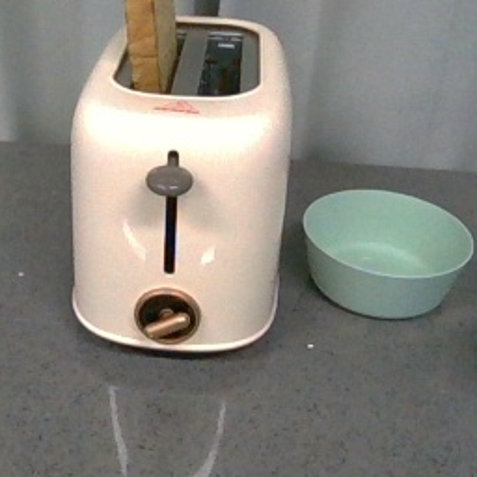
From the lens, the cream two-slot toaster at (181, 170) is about fifteen inches away.
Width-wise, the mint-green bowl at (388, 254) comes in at four inches.
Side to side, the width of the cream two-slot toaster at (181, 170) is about five inches.
